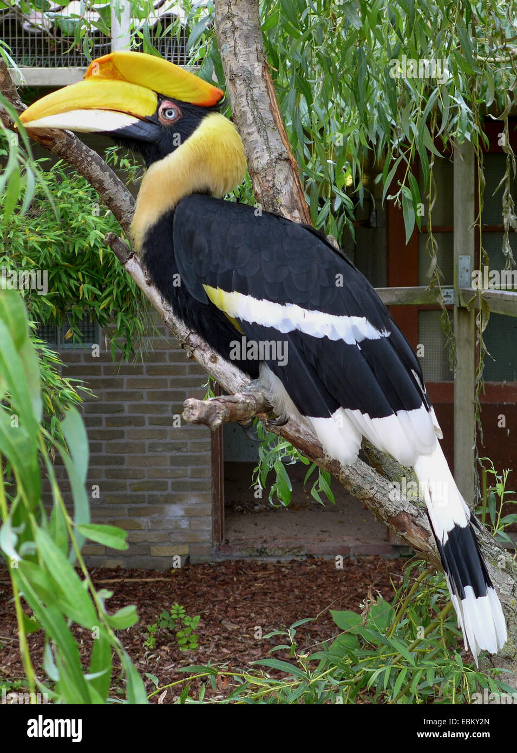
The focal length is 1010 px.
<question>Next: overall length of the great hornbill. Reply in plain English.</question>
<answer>0.94 m.</answer>
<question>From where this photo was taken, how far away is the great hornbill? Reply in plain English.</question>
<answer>Around 1.34 m.</answer>
